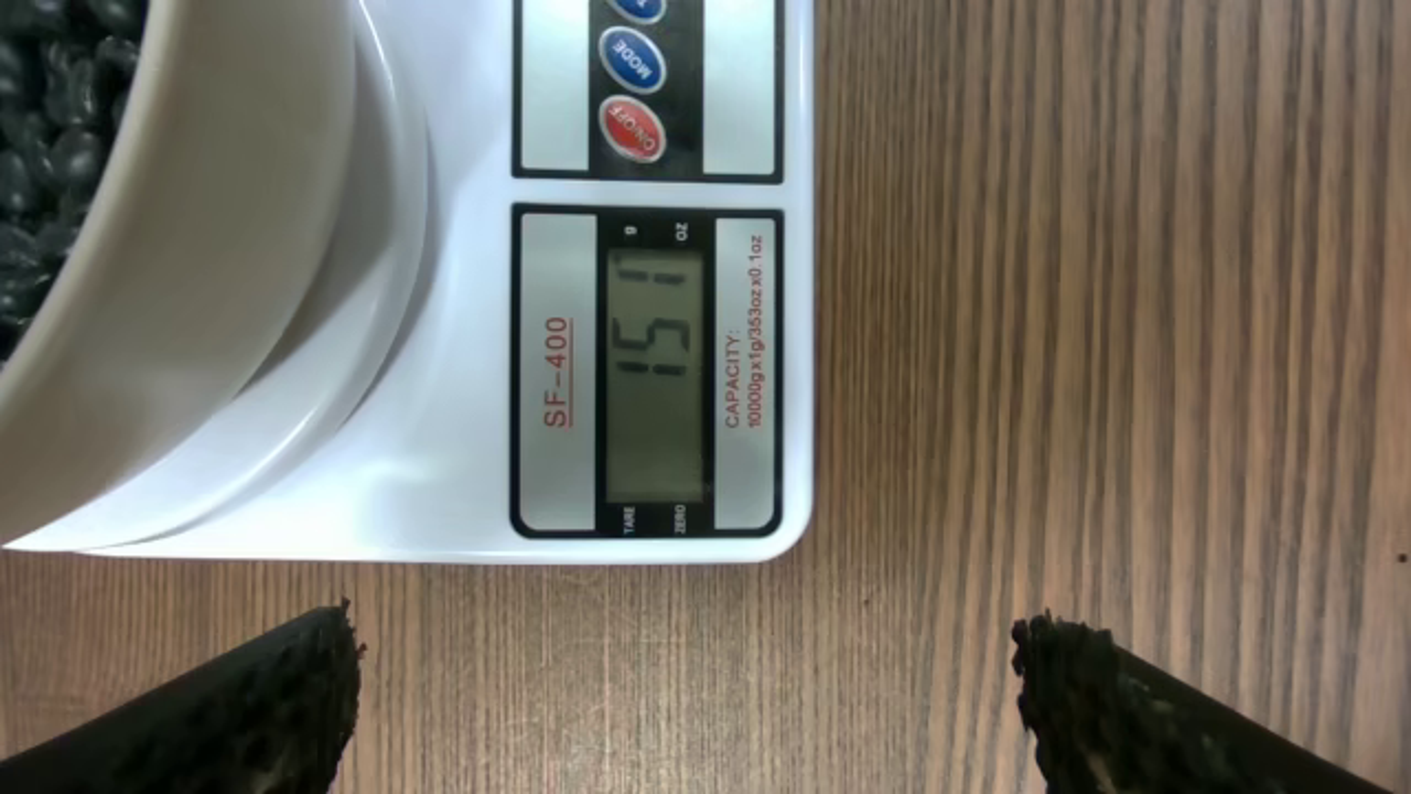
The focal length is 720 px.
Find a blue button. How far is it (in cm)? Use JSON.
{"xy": [633, 62], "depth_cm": 14.8}
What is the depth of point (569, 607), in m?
0.168
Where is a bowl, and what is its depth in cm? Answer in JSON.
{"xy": [164, 316], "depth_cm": 7.8}
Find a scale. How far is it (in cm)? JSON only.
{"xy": [525, 400], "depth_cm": 14.5}
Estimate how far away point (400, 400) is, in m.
0.145
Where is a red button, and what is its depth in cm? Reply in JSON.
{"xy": [633, 131], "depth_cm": 14.7}
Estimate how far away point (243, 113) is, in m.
0.074
